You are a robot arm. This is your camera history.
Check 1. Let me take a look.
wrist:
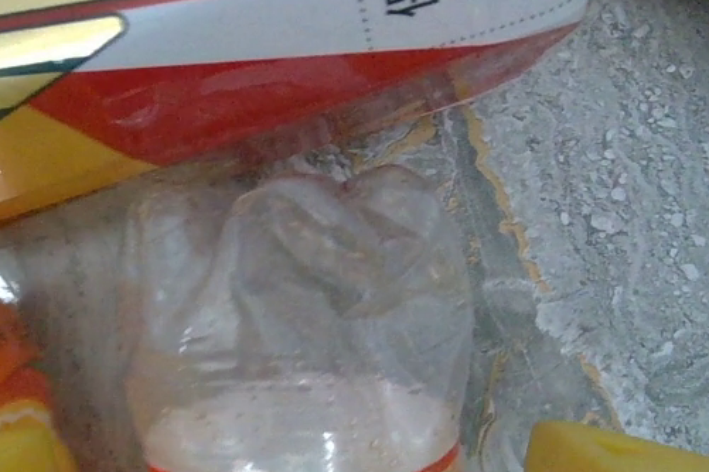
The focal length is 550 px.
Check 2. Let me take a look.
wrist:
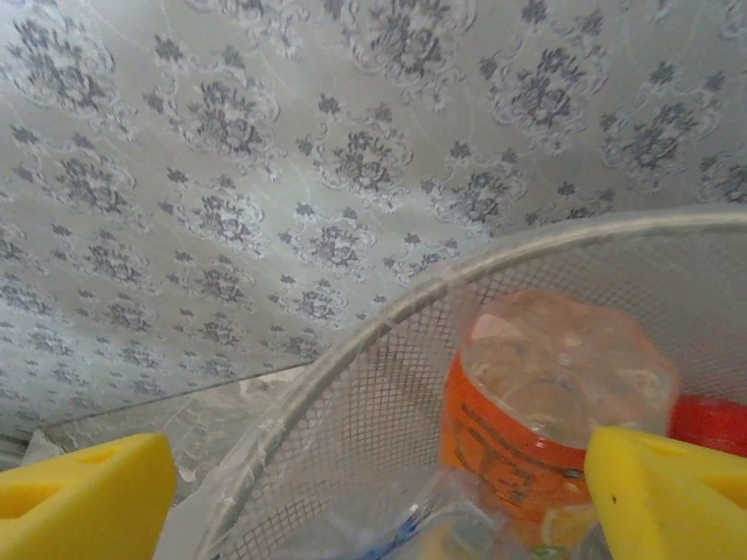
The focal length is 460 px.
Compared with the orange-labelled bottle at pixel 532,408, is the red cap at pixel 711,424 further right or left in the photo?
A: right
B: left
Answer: A
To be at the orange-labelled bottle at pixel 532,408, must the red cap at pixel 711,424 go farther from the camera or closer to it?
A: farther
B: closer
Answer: B
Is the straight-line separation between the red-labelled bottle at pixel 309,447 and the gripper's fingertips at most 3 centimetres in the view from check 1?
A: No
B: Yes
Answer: B
